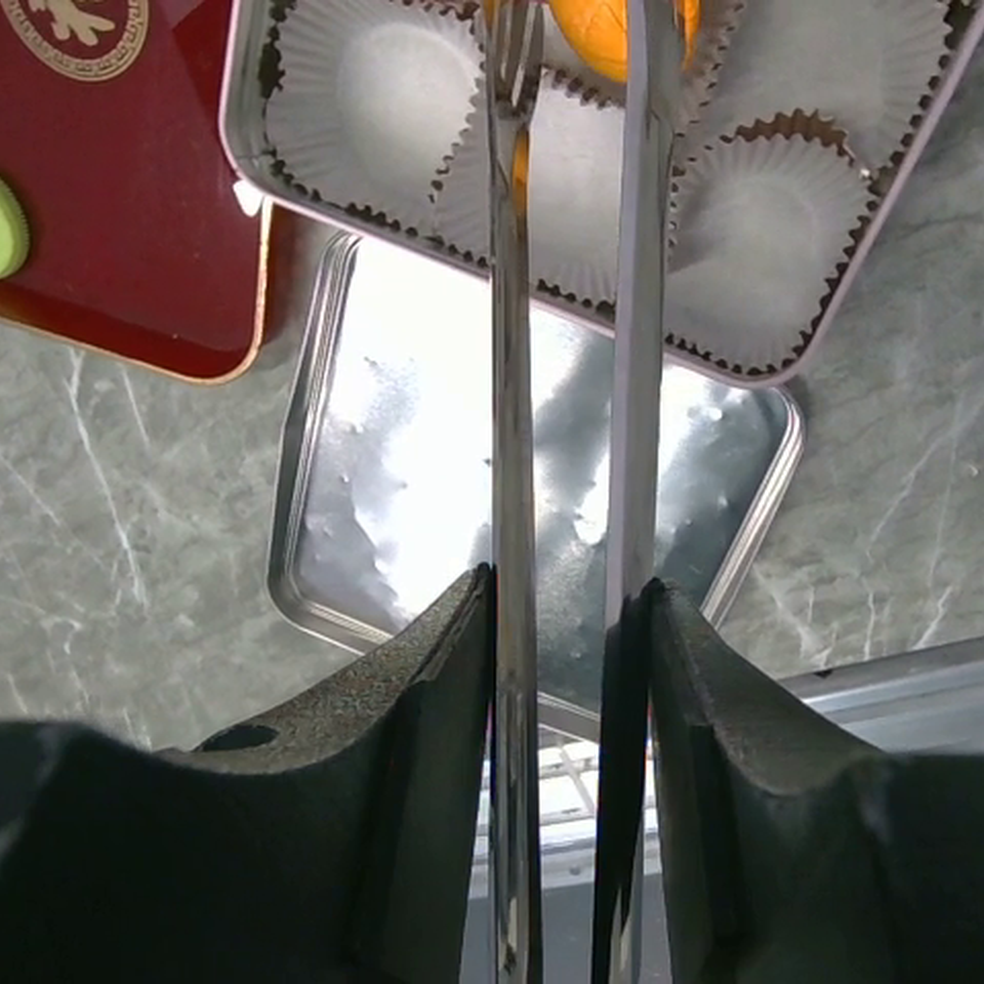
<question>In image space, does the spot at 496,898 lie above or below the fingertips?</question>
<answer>below</answer>
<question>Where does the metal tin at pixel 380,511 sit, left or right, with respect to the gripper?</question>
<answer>left</answer>
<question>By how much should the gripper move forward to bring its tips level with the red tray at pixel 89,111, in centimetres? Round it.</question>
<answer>20 centimetres</answer>
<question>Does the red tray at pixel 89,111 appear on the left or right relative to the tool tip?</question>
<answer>left</answer>
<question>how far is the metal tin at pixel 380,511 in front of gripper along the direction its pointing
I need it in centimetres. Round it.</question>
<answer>13 centimetres</answer>
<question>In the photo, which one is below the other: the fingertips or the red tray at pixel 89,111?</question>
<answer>the fingertips</answer>
